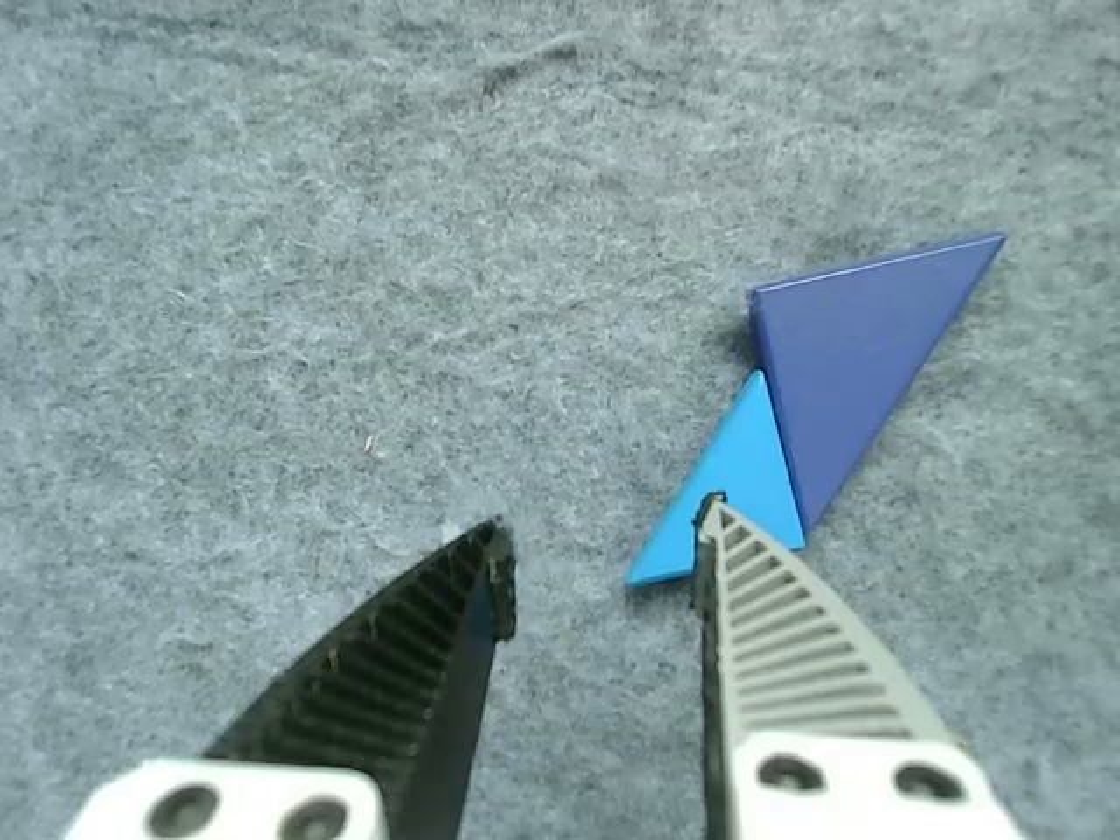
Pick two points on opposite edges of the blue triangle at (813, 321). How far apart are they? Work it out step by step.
Physical size ≈ 3.2 cm
Opposite edges: (761, 287), (909, 386)
Size in the image = √((909 - 761)² + (386 - 287)²) = 178 px
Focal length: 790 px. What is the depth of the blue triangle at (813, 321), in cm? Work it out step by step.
Distance = focal length · physical size / size in the image = 790 · 3.2 / 178 = 14.2 cm
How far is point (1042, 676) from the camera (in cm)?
15.2
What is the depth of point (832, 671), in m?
0.086
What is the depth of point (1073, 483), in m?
0.152
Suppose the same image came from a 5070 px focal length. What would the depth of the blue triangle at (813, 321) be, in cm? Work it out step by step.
Distance = focal length · physical size / size in the image = 5070 · 3.2 / 178 = 91.1 cm
